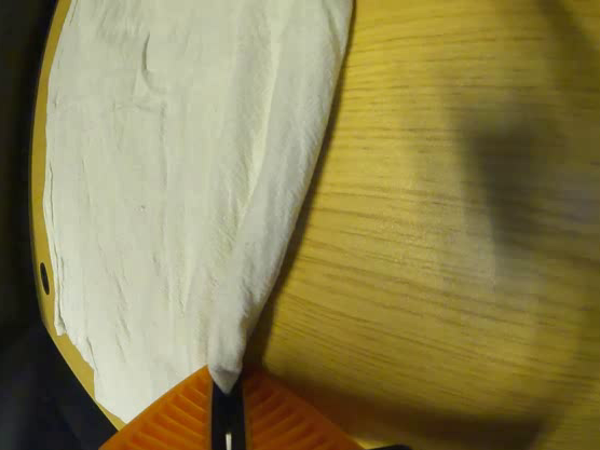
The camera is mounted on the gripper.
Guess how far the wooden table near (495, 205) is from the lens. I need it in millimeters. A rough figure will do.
75
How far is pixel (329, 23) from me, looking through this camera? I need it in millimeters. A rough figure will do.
90
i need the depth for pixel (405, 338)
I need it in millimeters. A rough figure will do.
95
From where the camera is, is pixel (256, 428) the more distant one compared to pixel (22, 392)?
no
